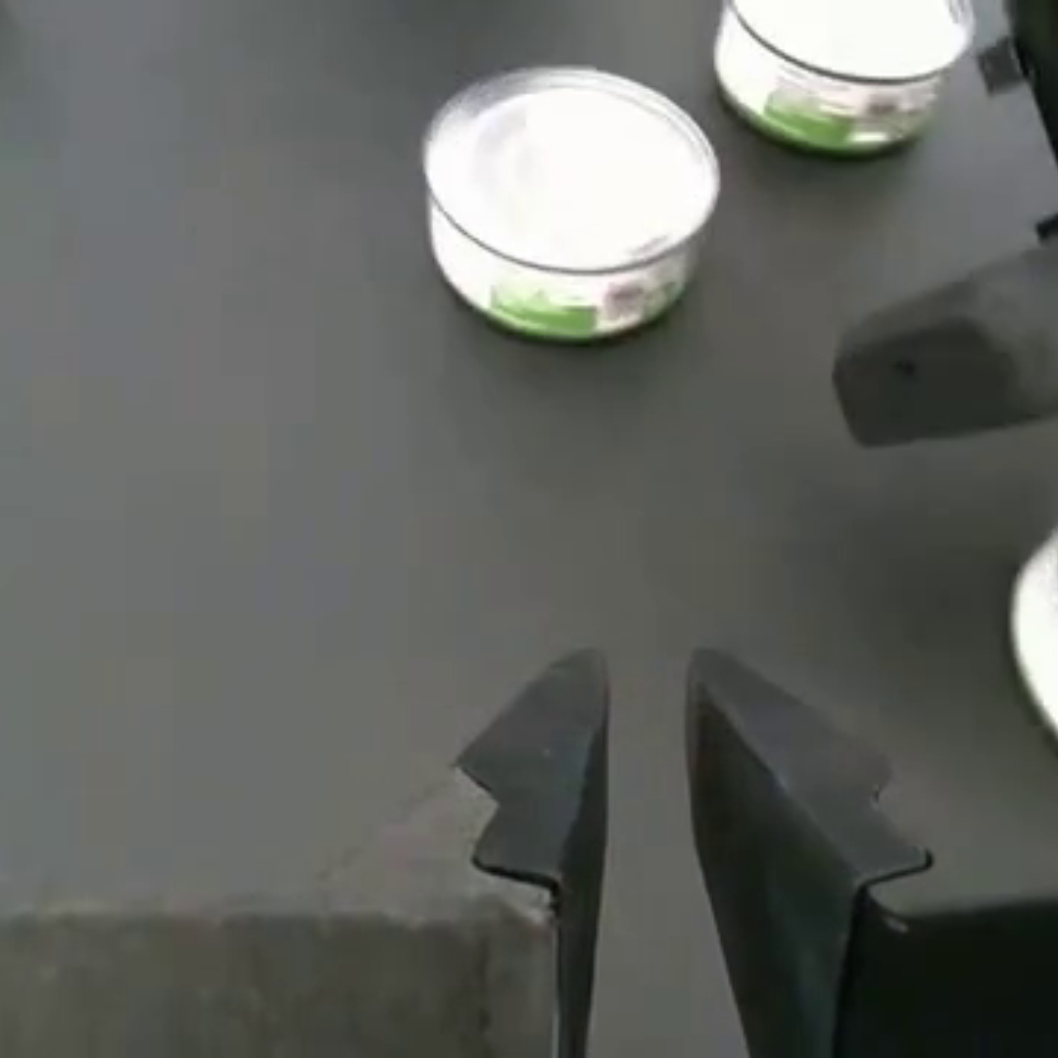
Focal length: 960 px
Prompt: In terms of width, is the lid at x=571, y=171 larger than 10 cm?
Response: No.

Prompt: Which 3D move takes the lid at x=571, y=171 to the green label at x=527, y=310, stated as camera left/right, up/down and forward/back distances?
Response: Left: 1 cm / down: 4 cm / back: 0 cm.

